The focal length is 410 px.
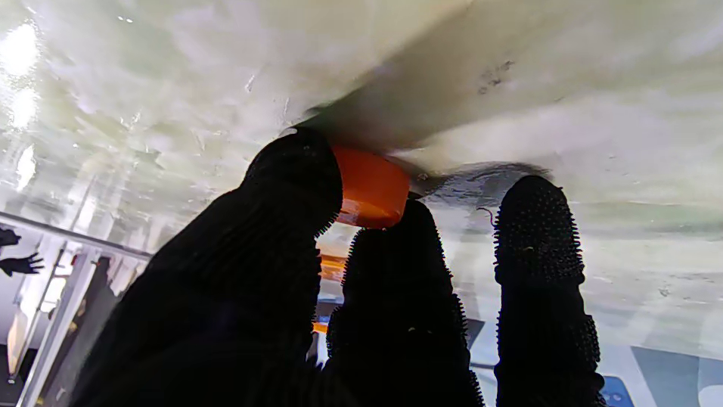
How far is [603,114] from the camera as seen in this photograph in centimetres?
7.8

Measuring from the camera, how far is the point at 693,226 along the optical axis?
0.11m

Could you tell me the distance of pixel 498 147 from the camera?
97 mm

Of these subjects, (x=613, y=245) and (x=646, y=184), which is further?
(x=613, y=245)

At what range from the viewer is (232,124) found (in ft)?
0.39

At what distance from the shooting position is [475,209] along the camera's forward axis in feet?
0.46

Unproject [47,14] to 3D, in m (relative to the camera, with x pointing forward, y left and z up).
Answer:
(0.086, 0.066, 0.039)

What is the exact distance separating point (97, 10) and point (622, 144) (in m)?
0.11

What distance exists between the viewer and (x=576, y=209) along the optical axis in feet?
0.40

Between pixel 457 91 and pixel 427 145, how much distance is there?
0.079 ft

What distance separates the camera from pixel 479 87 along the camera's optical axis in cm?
7.8

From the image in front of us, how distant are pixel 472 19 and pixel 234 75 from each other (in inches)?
2.11

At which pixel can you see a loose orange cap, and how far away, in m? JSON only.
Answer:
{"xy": [369, 186], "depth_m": 0.111}

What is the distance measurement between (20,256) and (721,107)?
2.85 meters

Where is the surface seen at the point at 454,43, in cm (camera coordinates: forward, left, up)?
(6.9, -1.5, 2.6)

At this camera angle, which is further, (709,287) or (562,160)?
(709,287)

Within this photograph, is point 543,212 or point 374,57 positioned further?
point 543,212

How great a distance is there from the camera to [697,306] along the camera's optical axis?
19.7 centimetres
